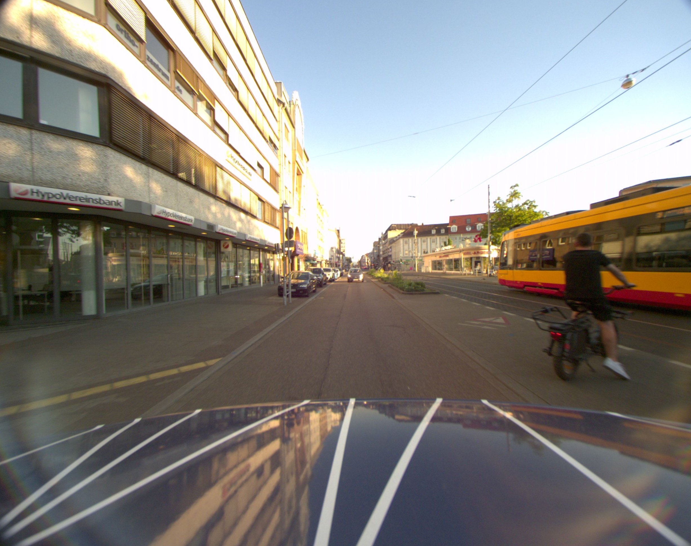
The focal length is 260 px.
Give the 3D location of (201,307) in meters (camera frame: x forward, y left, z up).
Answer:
(10.69, 5.87, -1.40)

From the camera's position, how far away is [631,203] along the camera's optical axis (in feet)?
23.2

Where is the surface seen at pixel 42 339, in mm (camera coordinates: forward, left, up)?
(6278, 7121, -1557)

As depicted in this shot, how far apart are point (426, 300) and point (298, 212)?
82.8 ft

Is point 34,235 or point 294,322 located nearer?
point 294,322

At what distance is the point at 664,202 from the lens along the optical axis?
6.29m

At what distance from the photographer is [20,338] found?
6313 mm

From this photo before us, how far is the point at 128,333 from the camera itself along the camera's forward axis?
667 centimetres

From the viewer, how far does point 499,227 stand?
95.1 ft

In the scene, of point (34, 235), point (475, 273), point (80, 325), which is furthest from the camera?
point (475, 273)

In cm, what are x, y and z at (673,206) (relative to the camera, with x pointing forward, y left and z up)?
(608, -811, 165)

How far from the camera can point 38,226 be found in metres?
8.47

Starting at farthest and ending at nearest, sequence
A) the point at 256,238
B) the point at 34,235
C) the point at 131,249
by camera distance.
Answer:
the point at 256,238 > the point at 131,249 > the point at 34,235

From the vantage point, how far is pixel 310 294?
53.5ft

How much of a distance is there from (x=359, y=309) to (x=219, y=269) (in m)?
8.56

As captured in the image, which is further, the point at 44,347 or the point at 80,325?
the point at 80,325

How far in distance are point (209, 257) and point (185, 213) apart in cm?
377

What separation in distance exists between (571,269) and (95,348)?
8648mm

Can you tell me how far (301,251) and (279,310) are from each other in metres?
22.0

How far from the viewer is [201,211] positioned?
1166cm

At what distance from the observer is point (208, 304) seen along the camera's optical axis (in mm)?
11569

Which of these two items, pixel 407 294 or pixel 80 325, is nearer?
pixel 80 325

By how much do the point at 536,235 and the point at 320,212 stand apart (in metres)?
48.4
